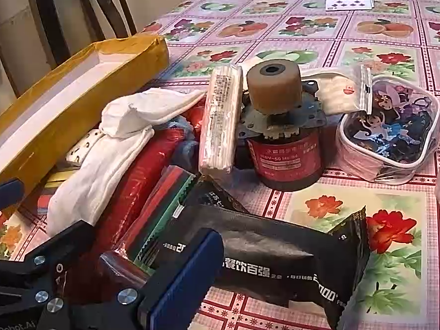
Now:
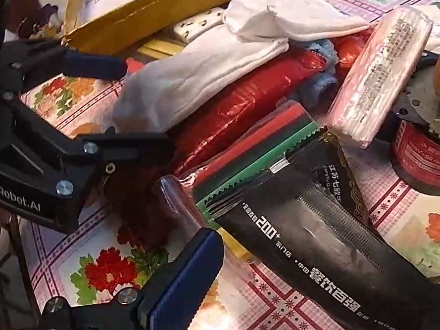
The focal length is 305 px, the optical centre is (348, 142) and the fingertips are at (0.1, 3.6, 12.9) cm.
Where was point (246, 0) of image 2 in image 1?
[113, 111]
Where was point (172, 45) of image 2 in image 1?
[70, 171]
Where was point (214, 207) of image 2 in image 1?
[146, 258]
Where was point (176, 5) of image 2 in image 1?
[59, 139]
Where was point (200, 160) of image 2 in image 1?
[123, 232]
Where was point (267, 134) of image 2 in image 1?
[162, 195]
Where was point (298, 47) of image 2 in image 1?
[161, 129]
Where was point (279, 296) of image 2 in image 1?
[226, 309]
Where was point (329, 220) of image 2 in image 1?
[221, 222]
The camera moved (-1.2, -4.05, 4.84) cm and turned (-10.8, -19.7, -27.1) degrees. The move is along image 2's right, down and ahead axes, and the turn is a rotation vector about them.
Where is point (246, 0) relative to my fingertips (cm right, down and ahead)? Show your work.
Same point in image 1: (113, 111)
Lens distortion: too large to triangulate
Estimated depth ≈ 20.1 cm
Right of the camera ≈ -7.6 cm
Down from the camera ≈ -10.6 cm
Offset = (right, down, depth) − fingertips = (-7.6, -10.6, 20.1) − (0.1, 3.6, 12.9) = (-7.7, -14.2, 7.2) cm
Would closing now pinch that exact spot? no
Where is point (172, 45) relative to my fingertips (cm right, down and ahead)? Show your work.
Same point in image 1: (70, 171)
Lens distortion: too large to triangulate
Estimated depth ≈ 22.7 cm
Right of the camera ≈ -15.5 cm
Down from the camera ≈ -8.5 cm
Offset = (right, down, depth) − fingertips = (-15.5, -8.5, 22.7) − (0.1, 3.6, 12.9) = (-15.6, -12.1, 9.8) cm
Would closing now pinch that exact spot? no
